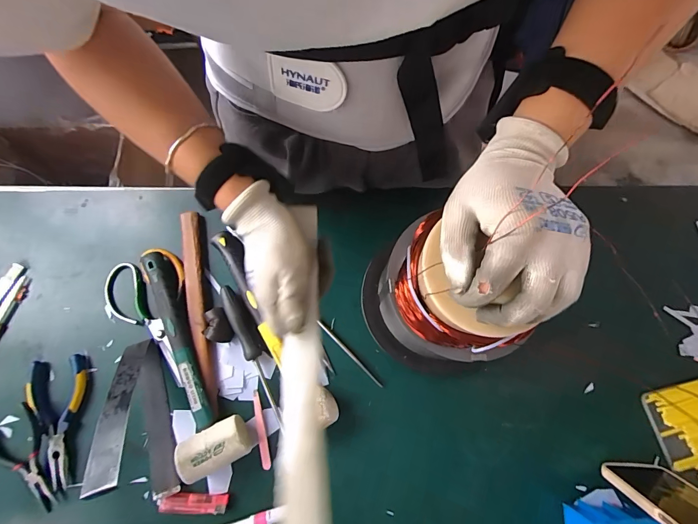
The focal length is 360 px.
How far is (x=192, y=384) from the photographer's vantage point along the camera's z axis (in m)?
0.442

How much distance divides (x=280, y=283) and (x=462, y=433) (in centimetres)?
32.3

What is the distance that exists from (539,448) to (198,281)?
49.2 cm

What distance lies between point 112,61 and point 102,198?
32.7 centimetres

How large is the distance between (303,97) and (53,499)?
1.787 feet

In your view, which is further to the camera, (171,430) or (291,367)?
(171,430)

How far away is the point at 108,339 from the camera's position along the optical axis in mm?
489

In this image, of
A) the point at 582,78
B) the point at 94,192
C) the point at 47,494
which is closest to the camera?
the point at 582,78

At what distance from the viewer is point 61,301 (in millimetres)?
486

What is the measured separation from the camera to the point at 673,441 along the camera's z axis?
1.503 ft

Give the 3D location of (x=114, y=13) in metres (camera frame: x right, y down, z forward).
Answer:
(-0.182, -0.193, 0.278)

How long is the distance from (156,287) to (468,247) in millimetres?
412

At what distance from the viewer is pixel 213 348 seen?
18.64 inches

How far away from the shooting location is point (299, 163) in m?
0.399

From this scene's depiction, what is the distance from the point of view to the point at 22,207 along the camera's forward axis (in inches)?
20.71

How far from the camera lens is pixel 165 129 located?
30.3 cm

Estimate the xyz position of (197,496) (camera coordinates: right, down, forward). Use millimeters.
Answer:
(-180, 280, 426)

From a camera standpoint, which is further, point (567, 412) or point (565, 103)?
point (567, 412)

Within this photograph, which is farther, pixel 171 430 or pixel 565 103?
pixel 171 430

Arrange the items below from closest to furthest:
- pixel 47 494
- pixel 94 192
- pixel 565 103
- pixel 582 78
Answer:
pixel 565 103 → pixel 582 78 → pixel 47 494 → pixel 94 192

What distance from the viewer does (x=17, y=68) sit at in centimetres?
92.9

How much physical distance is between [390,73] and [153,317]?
16.37 inches

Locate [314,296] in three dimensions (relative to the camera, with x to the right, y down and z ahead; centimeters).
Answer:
(-3.2, 3.1, 33.1)
